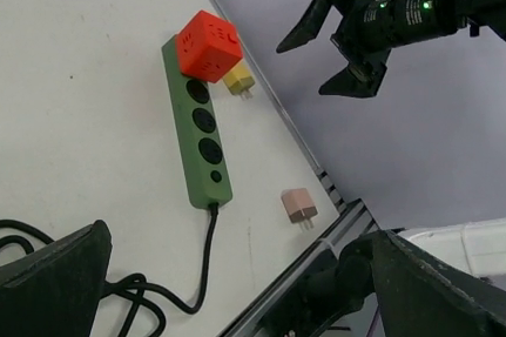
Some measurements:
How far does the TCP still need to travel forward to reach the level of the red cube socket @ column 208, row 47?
0.397 meters.
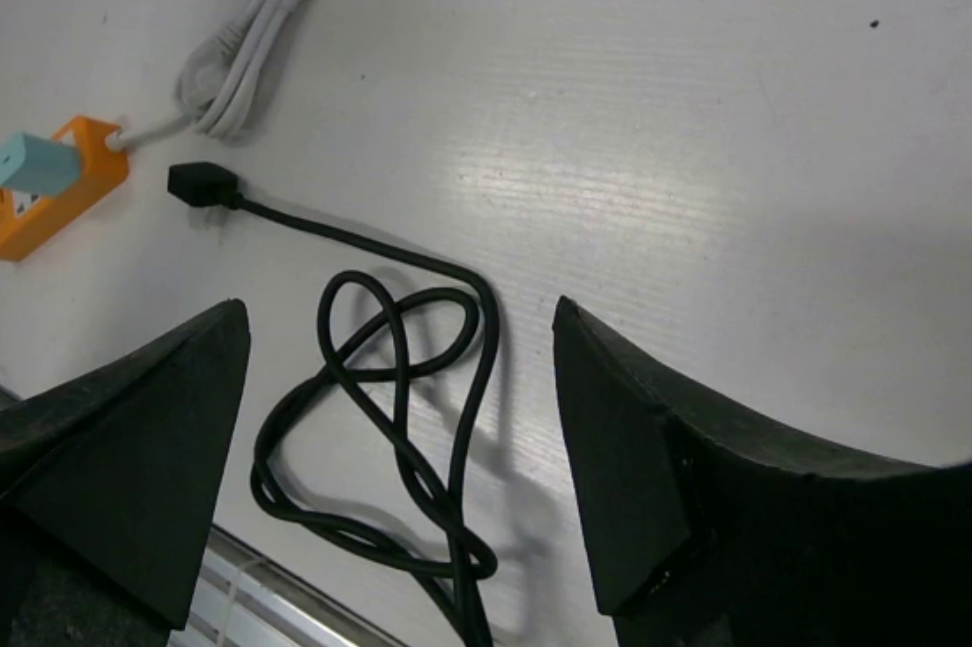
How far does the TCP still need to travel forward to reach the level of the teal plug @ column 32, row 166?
0.248 meters.
